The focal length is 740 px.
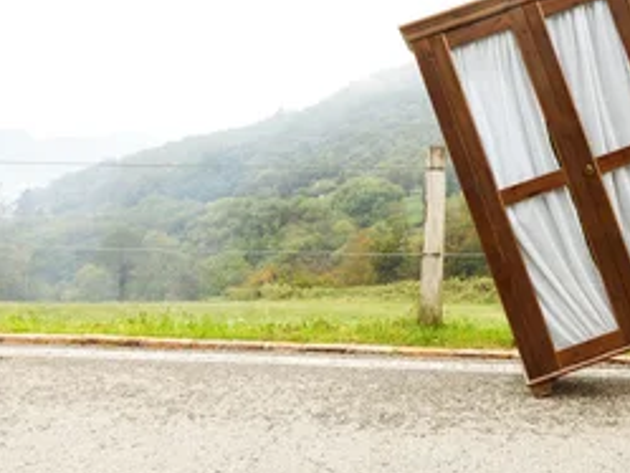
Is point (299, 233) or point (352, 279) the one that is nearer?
point (352, 279)

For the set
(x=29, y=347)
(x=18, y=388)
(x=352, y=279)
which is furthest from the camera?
(x=352, y=279)

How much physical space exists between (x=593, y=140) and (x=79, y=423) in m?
2.87

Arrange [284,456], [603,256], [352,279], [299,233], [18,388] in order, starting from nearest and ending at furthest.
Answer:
[284,456] → [603,256] → [18,388] → [352,279] → [299,233]

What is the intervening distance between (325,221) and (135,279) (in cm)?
2900

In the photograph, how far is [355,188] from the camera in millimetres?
56078

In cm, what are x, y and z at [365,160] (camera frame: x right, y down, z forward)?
(540, -778, 7636)

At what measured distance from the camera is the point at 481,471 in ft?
9.59

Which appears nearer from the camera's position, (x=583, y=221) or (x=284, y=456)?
(x=284, y=456)

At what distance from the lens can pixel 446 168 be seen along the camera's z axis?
20.3 ft

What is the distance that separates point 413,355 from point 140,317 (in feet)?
9.61

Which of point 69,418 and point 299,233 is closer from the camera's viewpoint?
point 69,418

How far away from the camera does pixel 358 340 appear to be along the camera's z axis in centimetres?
559

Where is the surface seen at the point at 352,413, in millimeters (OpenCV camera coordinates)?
(212, 852, 3772)

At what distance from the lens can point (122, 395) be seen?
4277mm

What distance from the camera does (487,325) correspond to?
6.64 m

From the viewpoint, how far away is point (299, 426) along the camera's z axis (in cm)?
362

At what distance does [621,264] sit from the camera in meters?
3.81

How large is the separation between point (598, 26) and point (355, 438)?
2479 millimetres

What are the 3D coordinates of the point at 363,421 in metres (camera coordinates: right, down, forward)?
(0.25, 0.86, 3.64)

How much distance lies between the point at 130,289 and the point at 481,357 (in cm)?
7626

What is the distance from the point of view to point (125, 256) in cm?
8090

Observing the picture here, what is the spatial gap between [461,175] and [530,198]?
0.40 m
